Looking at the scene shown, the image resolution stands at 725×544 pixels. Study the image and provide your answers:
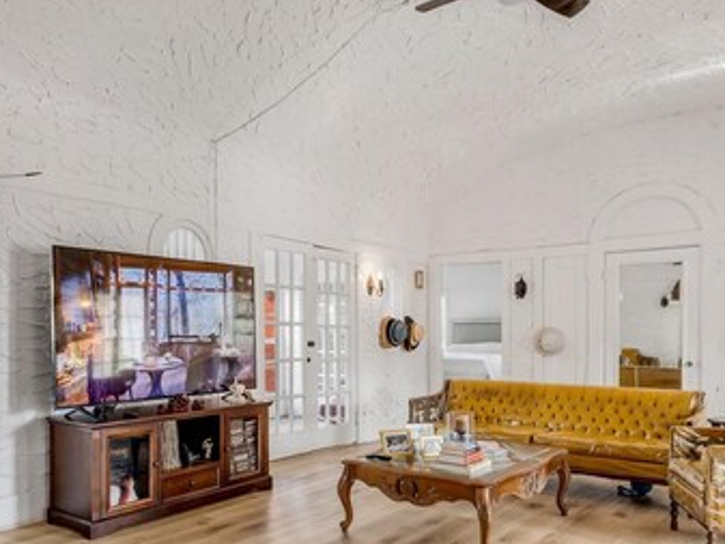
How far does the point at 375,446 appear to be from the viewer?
6494mm

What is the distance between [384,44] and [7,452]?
11.8 feet

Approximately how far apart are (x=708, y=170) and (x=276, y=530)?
17.3 feet

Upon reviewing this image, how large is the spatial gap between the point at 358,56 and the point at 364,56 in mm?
50

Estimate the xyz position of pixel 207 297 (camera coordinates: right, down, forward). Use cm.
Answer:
(-115, 20, 448)

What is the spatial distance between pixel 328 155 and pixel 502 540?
3.78 meters

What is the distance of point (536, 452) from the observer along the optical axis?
153 inches

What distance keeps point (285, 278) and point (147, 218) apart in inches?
65.3

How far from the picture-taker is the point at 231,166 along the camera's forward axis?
5306mm

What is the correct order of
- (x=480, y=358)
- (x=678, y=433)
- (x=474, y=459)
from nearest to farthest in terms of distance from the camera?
(x=474, y=459), (x=678, y=433), (x=480, y=358)

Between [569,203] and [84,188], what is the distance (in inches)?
196

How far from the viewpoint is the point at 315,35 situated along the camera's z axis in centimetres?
408

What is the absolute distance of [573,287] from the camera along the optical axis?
22.6ft

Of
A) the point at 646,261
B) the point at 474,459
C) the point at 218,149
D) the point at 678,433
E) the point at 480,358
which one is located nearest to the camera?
the point at 474,459

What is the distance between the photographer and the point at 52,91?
392 centimetres

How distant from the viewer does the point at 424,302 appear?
766 centimetres

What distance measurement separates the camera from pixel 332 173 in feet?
20.6

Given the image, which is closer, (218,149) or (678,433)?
(678,433)

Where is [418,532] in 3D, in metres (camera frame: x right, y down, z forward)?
(0.32, 1.53, 3.57)

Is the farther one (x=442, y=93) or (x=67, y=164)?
(x=442, y=93)

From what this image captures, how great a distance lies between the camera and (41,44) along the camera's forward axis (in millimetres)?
3502

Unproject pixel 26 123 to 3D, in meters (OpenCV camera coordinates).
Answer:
(-2.12, -0.93, 3.82)

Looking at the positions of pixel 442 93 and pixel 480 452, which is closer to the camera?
pixel 480 452
